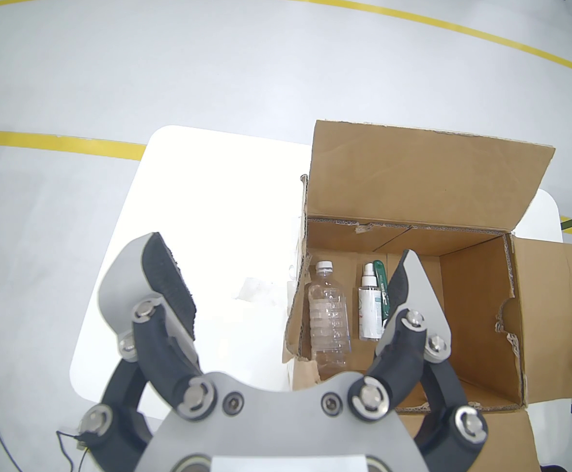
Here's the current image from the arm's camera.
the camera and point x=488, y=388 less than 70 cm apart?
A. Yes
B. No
A
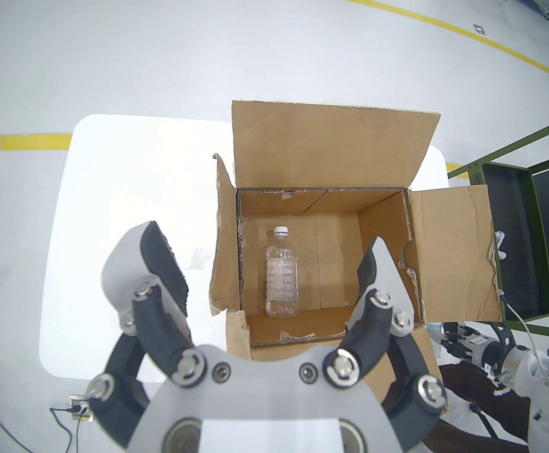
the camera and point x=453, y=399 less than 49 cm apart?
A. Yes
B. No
B
